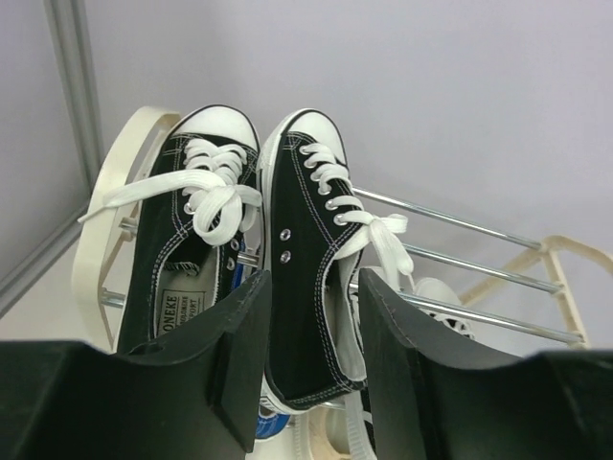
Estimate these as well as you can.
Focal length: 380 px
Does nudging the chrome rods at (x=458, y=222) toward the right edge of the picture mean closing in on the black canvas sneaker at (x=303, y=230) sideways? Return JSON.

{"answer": "no"}

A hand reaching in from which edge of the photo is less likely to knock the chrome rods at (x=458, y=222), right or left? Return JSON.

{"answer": "left"}

